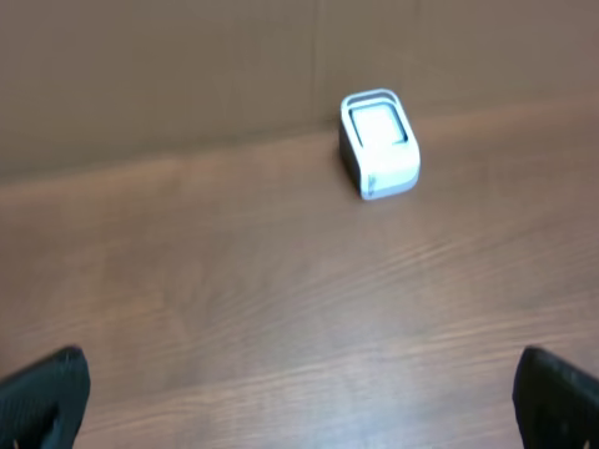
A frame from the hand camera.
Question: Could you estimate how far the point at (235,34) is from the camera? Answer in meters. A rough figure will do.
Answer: about 0.54 meters

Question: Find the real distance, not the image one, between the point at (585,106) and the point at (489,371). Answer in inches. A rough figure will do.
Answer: about 21 inches

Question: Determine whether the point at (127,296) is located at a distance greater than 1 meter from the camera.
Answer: no

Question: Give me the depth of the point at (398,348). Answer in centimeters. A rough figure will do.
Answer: about 46 centimeters

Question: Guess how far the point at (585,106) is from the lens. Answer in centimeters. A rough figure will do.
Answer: about 71 centimeters

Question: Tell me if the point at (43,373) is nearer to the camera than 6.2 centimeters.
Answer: no

